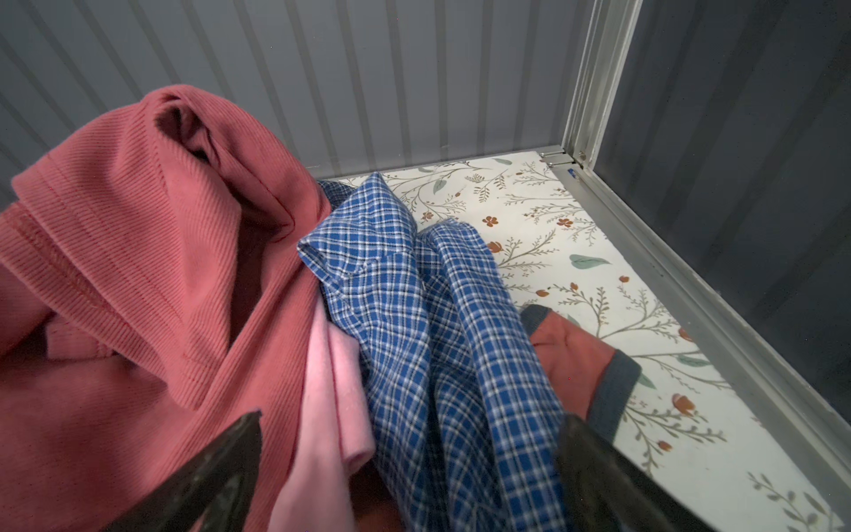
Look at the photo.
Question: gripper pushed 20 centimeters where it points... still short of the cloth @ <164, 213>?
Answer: no

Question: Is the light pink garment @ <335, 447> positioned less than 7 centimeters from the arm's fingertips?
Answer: yes

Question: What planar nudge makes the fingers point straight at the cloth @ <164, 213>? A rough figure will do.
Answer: 12 centimeters to the left and 4 centimeters up

